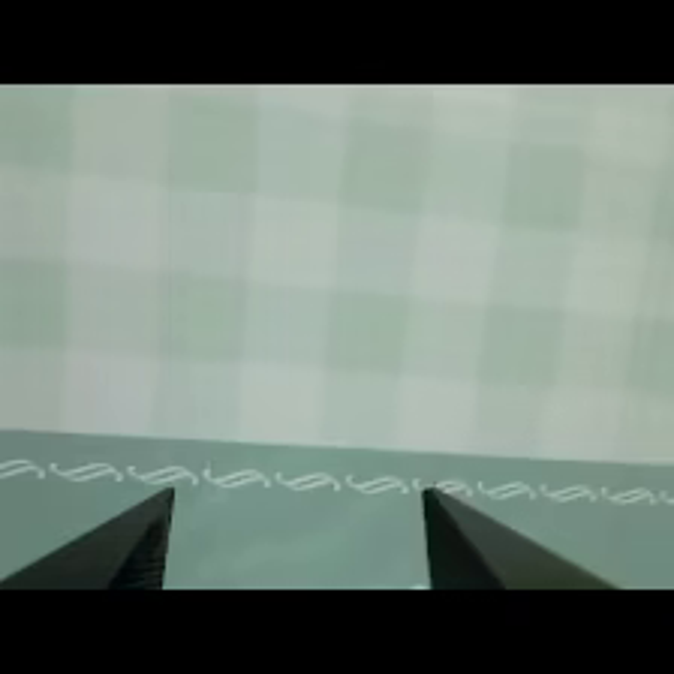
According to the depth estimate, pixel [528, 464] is 36.5 centimeters from the camera.
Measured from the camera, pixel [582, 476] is 37.2 centimeters away.
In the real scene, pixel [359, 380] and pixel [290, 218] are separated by 8.6 centimeters, point to point.
